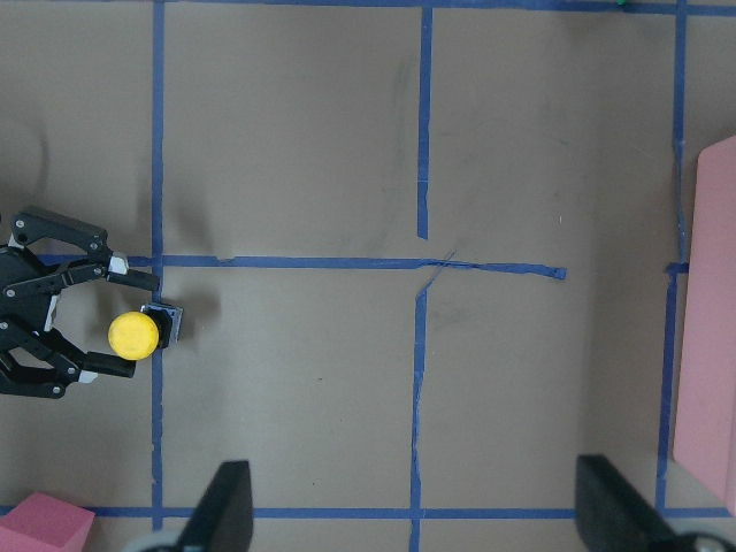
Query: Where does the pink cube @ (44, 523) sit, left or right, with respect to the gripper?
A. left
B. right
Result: A
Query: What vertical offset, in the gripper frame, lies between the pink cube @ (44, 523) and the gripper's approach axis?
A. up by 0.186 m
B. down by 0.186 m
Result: B
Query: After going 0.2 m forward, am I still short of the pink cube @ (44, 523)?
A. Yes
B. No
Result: A
